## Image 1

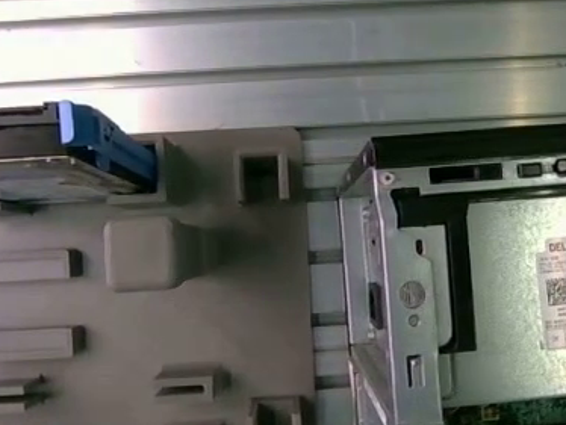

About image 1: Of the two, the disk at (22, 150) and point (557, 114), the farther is point (557, 114).
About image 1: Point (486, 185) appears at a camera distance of 8.4 in.
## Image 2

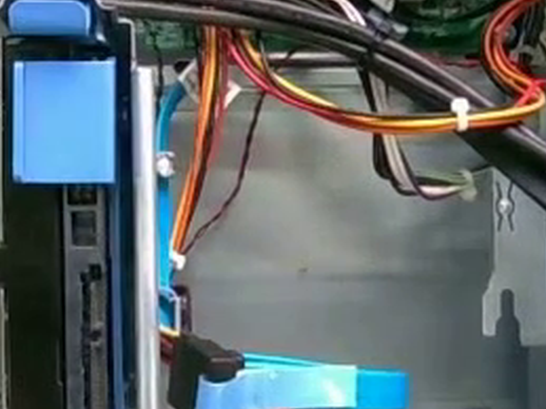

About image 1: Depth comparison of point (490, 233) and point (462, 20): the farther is point (462, 20).
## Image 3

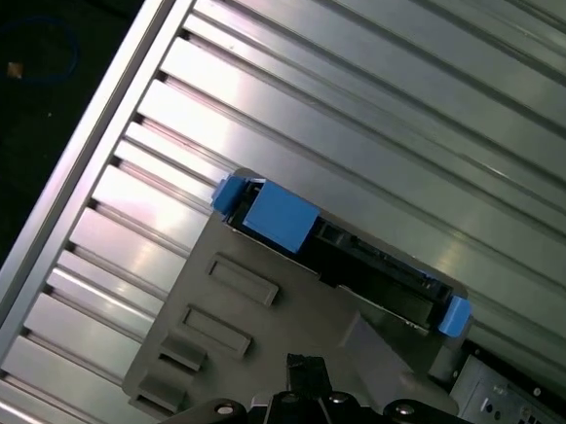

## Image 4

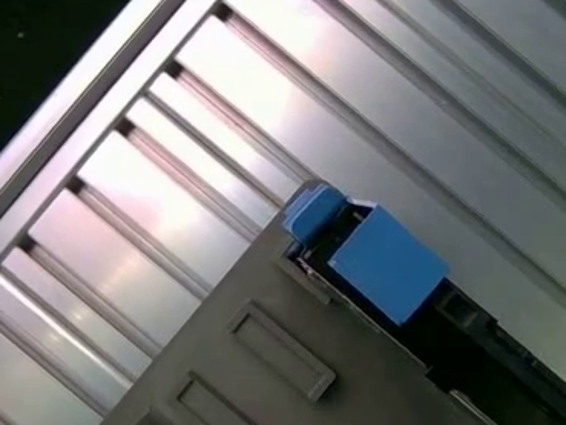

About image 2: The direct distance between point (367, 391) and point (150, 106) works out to 3.1 in.
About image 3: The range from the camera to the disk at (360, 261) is 6.5 in.
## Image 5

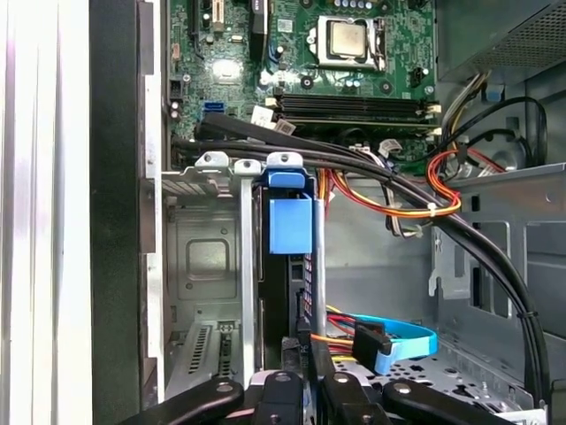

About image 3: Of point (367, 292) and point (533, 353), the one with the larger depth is point (533, 353).
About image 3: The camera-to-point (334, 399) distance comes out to 4.5 in.
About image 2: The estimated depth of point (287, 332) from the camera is 13.3 in.
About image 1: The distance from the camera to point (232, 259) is 14.8 in.
